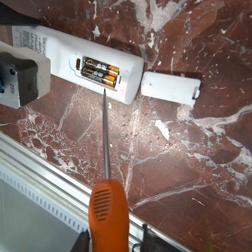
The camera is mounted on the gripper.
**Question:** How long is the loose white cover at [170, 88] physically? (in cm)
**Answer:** ~6.2 centimetres.

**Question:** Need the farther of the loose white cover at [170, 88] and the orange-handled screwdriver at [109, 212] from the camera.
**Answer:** The loose white cover.

